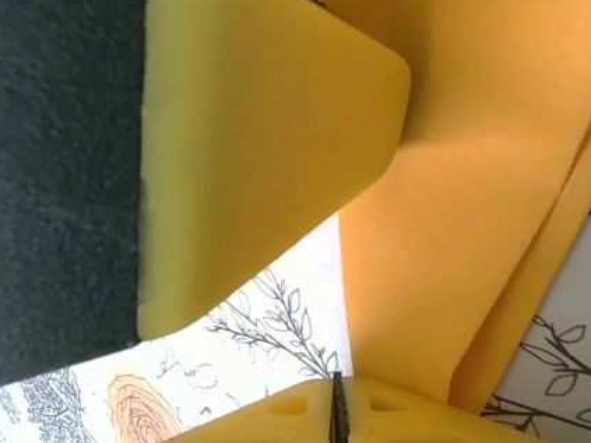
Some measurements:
Distance from camera: which is greater, the spot at 95,312 or the spot at 447,327? Answer: the spot at 447,327
Estimate, in the real 3D scene, the distance from the spot at 55,386 to the spot at 472,327. (Unit: m) No need to be exact. Answer: 0.16 m
Tell me the distance from the viewpoint to the spot at 386,419. (Unit: m) No need to be exact. Answer: 0.07 m
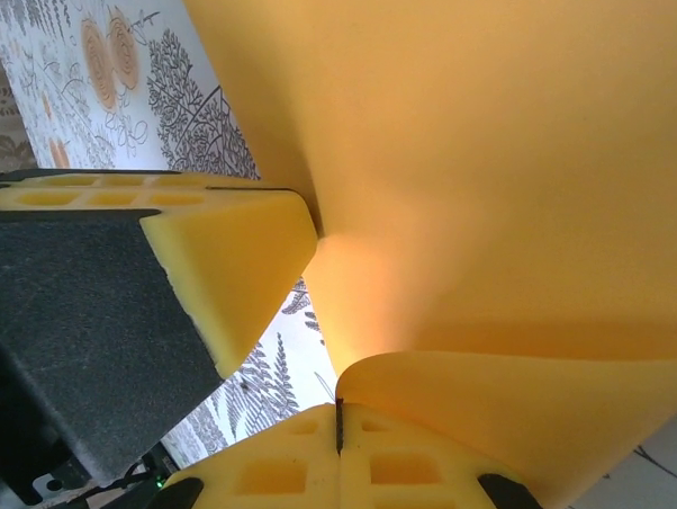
Distance from camera: which is greater, the spot at 295,316 or the spot at 59,91? Answer: the spot at 59,91
Estimate, in the real 3D scene, the distance from the spot at 415,41 to the spot at 224,71. (Unit: m) No need to be exact. Answer: 0.07 m
Tell me the distance from the viewpoint to the spot at 415,41. (Unit: m) No need to be exact. Answer: 0.07 m
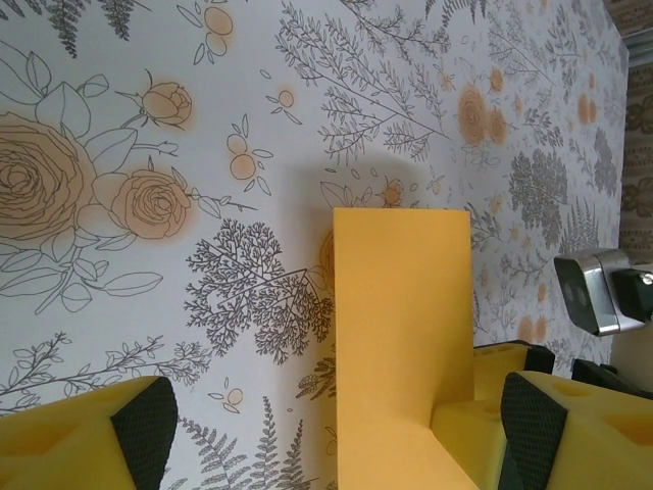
Estimate, in the real 3D scene, the distance from the spot at 407,60 to the spot at 353,374. (Unit: m) No need to be exact. Answer: 0.20 m
Tell me the distance from the viewpoint to the spot at 442,17. (Unit: m) No need to be exact. Answer: 0.28 m
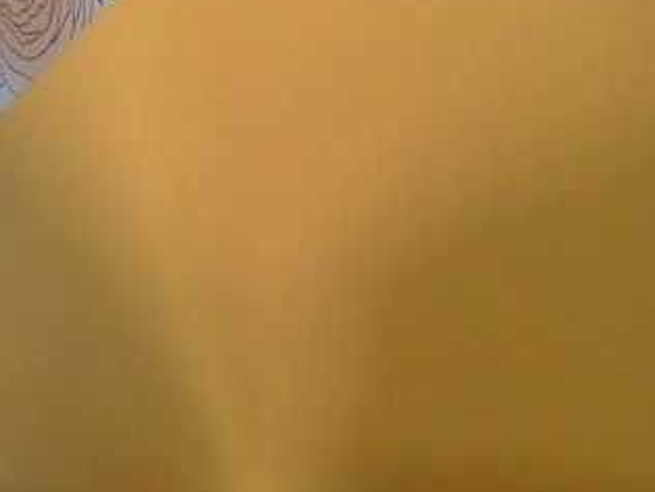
Estimate, in the real 3D scene, the distance from the spot at 374,188 to the spot at 3,309. (Unit: m) No need to be exact. Answer: 0.09 m
Tell me the distance from the viewpoint to the spot at 3,309. (Unit: m) No need to be exact. Answer: 0.14 m
